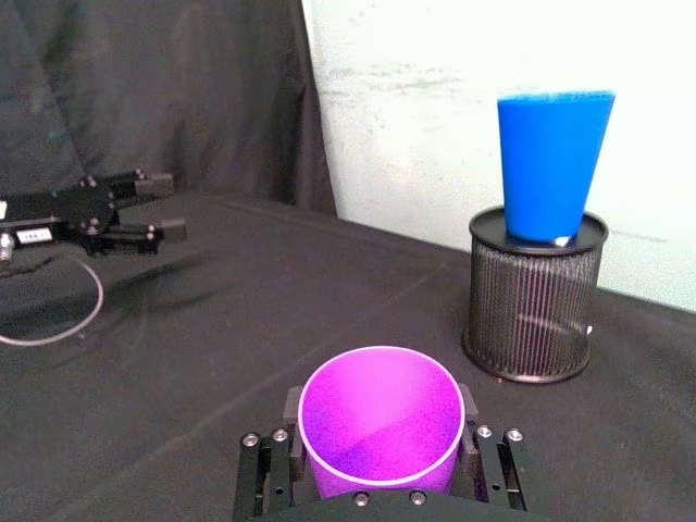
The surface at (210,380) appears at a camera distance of 31.7cm.
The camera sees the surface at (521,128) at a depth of 23.8cm.
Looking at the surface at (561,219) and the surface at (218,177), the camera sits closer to the surface at (561,219).
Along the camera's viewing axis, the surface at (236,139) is 85.6cm out.
